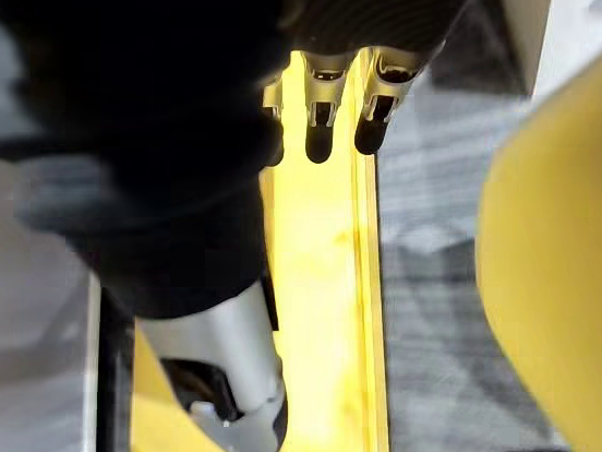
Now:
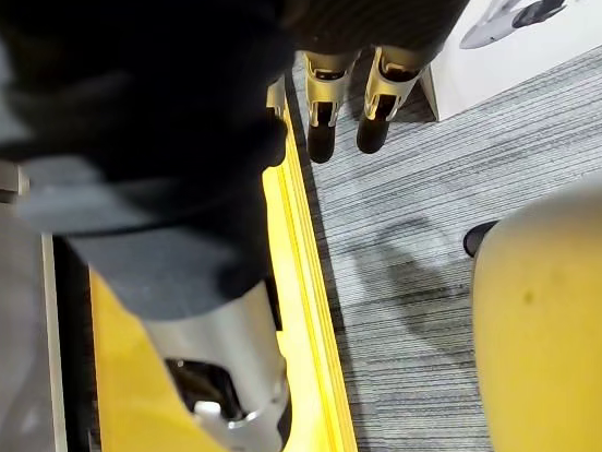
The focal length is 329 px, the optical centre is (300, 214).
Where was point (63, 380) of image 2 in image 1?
[103, 304]
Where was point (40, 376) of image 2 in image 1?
[83, 295]
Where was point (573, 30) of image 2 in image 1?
out of view
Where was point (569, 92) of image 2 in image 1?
out of view
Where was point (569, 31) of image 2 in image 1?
out of view
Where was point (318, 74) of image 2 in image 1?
on the gripper
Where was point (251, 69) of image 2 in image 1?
on the gripper
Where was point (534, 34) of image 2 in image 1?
out of view
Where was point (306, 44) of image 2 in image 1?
on the gripper
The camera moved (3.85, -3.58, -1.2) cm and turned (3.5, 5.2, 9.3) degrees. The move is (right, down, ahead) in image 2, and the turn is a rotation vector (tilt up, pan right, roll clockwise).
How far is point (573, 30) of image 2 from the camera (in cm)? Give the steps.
In image 1: out of view, so can't triangulate
Depth by eye ≈ 40.3 cm
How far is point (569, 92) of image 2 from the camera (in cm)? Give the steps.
In image 1: out of view, so can't triangulate
Depth by eye ≈ 45.9 cm
